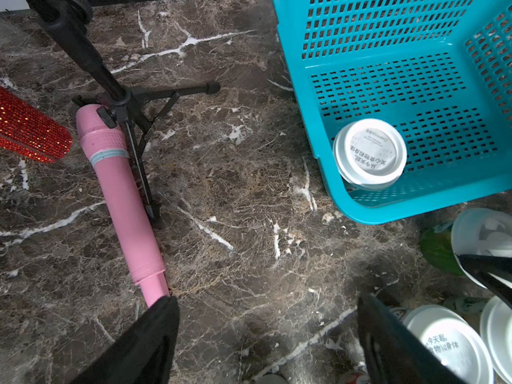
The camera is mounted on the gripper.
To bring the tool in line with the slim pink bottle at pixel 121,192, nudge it left.
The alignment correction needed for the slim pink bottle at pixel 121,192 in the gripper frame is 15.9 centimeters left and 3.4 centimeters down.
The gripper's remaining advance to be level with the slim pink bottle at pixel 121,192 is 14.9 centimeters.
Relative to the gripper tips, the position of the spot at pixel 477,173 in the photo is higher.
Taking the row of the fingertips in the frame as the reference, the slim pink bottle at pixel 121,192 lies above it.
